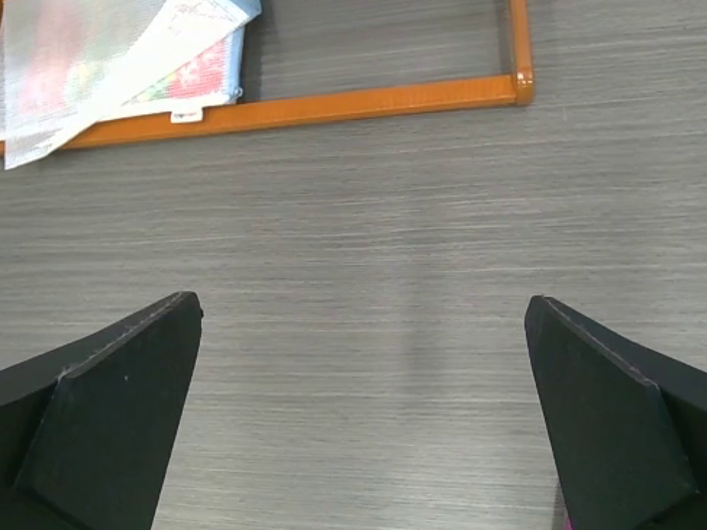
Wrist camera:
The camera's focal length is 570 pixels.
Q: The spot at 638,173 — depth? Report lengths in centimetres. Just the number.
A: 39.1
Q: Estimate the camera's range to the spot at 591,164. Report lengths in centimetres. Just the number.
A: 40.0
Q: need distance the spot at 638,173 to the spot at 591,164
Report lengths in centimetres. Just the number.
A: 3.2
